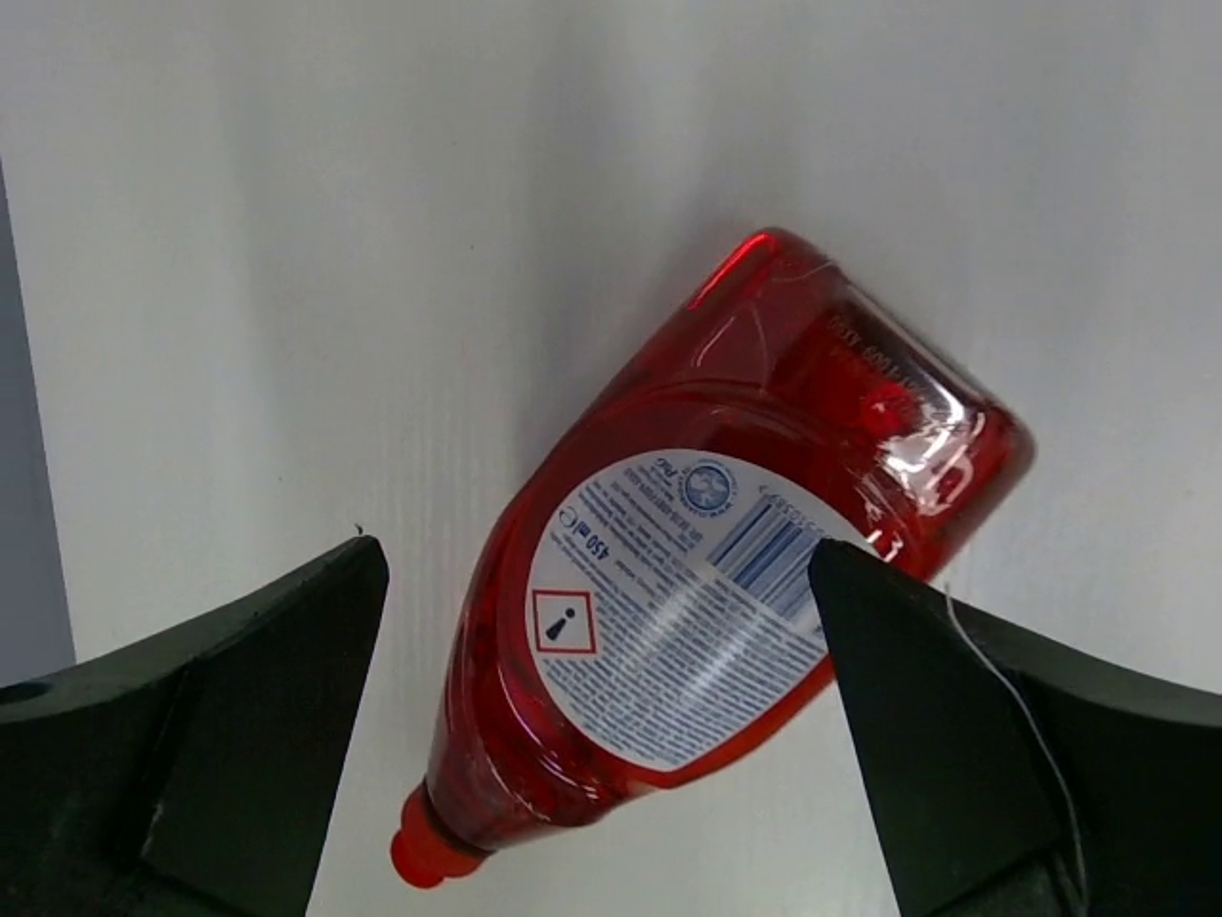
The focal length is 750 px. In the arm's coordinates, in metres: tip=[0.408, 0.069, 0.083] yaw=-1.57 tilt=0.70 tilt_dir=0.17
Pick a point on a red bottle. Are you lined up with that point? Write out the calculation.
Red bottle: pixel (638, 640)
Where the gripper would land, going straight down: (620, 530)
Error right in the picture ≈ 0.005 m
Error up in the picture ≈ -0.028 m
Picture right, in the arm's axes = (cos(yaw), sin(yaw)) = (cos(-1.57), sin(-1.57)) = (0.001, -1.000)
Picture up, in the arm's axes = (-sin(yaw), cos(yaw)) = (1.000, 0.001)
Move = error right · picture right + error up · picture up = 0.005 · (0.001, -1.000) + (-0.028) · (1.000, 0.001) = (-0.028, -0.005) m
Target = tip + move = (0.408, 0.069) + (-0.028, -0.005) = (0.380, 0.064) m
Length of the move = √((-0.028)² + (-0.005)²) = 0.028 m
Lined up (within 0.02 m)? 0.028 ≥ 0.02, so no
